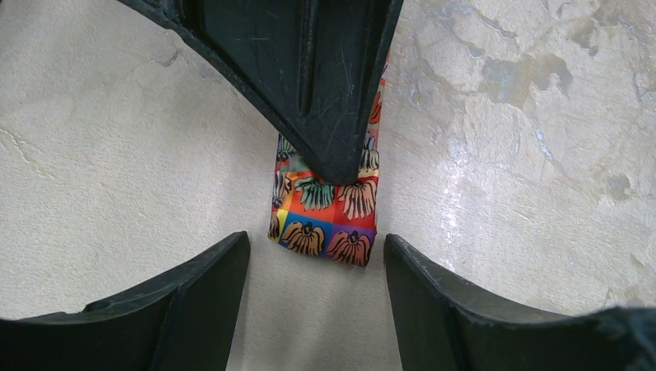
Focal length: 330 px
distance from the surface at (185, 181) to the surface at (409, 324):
120 mm.
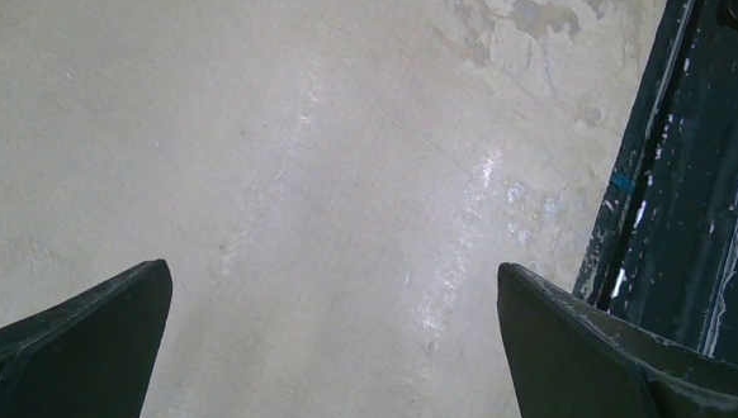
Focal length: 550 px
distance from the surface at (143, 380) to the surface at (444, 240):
202 mm.
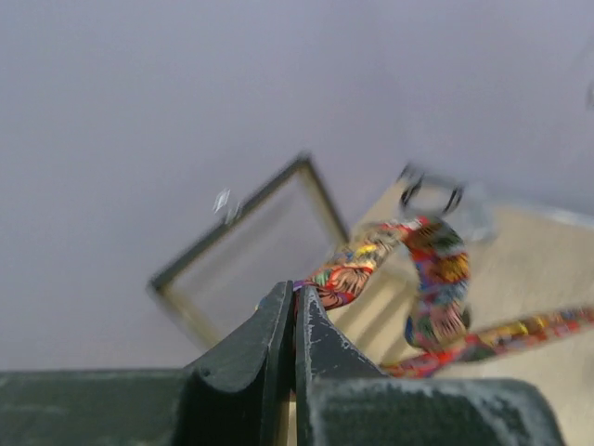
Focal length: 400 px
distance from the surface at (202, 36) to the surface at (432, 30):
425 mm.
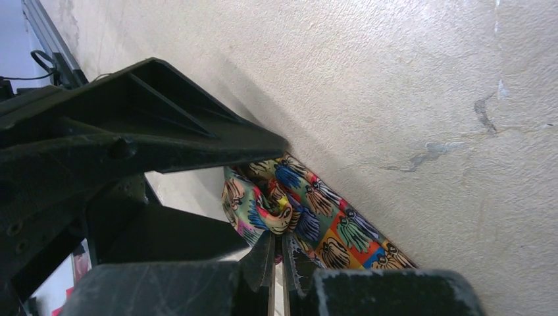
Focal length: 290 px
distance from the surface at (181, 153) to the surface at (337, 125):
70 mm.
